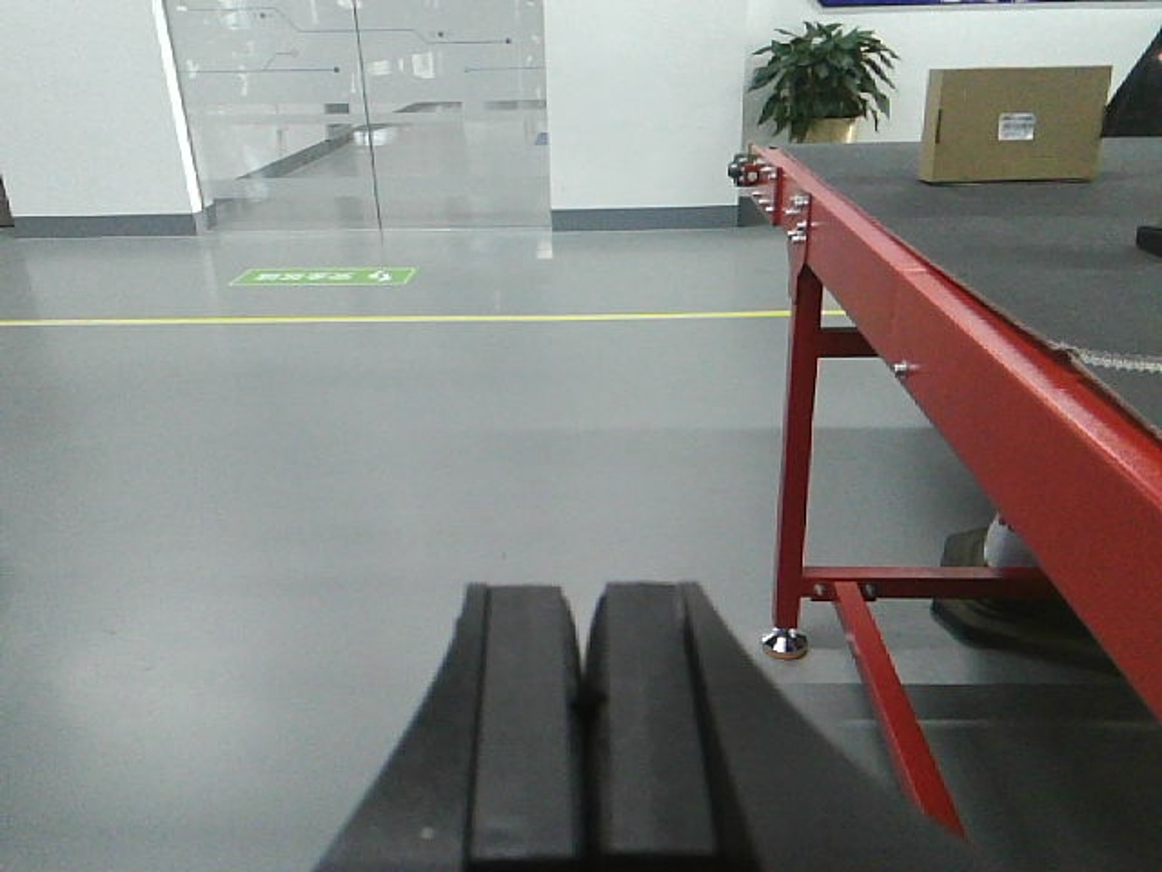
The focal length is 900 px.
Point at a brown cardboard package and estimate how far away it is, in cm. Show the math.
Position in the image: (999, 122)
Edge pixels: (1014, 67), (1015, 178)
Apparent size = sqrt((1015 - 1014)^2 + (178 - 67)^2) = 111 px
Actual size: about 15.1 cm
Depth = focal length * actual size / apparent size = 900 * 15.1 / 111 = 122.4 cm
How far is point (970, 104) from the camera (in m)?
1.282
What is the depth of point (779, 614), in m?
1.508
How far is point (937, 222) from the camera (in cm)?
106.7
